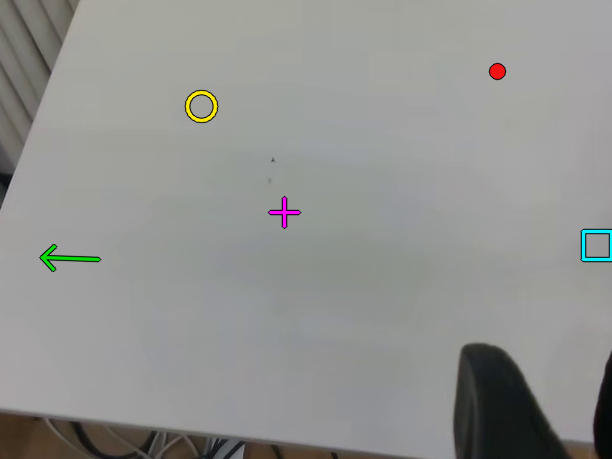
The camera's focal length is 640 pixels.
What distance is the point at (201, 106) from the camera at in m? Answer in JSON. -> {"result_m": 0.576}
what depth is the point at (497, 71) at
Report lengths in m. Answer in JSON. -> {"result_m": 0.594}
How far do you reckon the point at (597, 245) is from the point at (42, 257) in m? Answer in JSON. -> {"result_m": 0.434}
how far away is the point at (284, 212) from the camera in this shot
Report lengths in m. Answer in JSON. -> {"result_m": 0.523}
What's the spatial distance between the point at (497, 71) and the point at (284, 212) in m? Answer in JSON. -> {"result_m": 0.243}
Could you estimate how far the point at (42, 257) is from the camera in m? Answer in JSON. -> {"result_m": 0.504}
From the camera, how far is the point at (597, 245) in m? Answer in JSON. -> {"result_m": 0.508}
